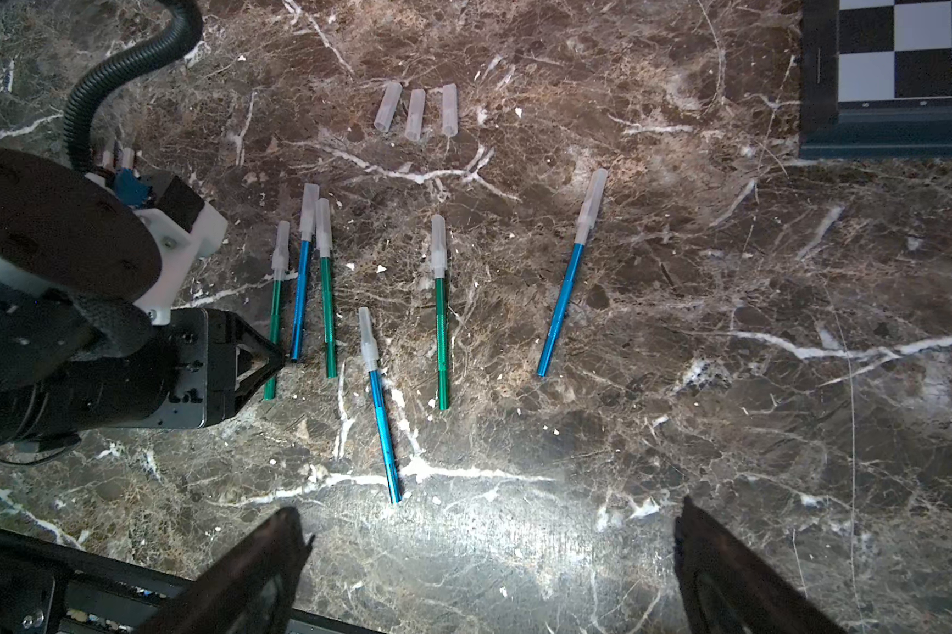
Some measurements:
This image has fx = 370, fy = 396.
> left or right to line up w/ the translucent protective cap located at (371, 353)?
The translucent protective cap located at (371, 353)? left.
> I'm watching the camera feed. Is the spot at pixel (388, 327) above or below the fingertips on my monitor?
In the image, the spot at pixel (388, 327) is above the fingertips.
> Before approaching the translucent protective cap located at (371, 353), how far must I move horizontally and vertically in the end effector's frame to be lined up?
The gripper should go 4 inches left and 3 inches down.
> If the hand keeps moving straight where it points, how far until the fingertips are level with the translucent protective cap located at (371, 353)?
7 inches ahead.
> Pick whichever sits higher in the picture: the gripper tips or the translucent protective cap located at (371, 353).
In the picture, the translucent protective cap located at (371, 353) appears higher than the gripper tips.
